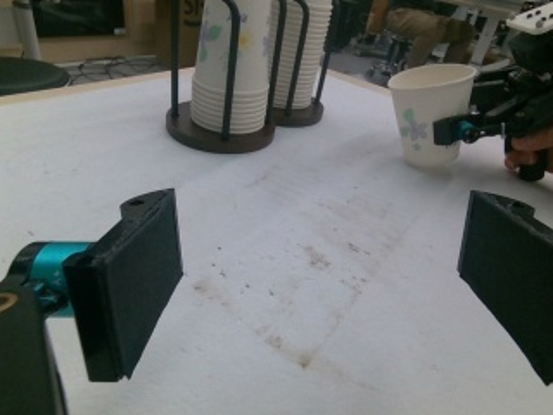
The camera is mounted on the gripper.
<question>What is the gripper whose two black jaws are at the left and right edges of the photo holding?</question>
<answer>It isn't holding anything; its jaws are open and empty.</answer>
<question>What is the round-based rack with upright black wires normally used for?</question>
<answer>It is used for holding things in a neat stack.</answer>
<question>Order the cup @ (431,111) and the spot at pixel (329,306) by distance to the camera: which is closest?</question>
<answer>spot at pixel (329,306)</answer>
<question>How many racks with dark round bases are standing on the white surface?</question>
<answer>There are two racks.</answer>
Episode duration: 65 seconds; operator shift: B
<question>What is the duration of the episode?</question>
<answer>65 seconds</answer>
